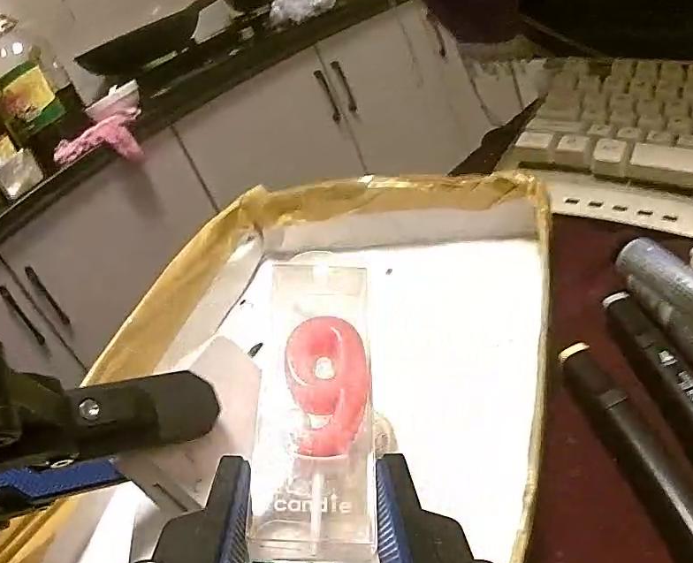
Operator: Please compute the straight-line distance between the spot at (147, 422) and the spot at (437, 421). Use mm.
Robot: 118mm
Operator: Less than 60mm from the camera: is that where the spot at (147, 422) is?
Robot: No
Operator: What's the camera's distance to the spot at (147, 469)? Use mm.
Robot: 141mm
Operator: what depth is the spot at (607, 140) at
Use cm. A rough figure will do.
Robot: 28cm
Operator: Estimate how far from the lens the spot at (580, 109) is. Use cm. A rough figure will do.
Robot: 32cm
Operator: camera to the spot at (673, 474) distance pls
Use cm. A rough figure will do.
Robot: 14cm
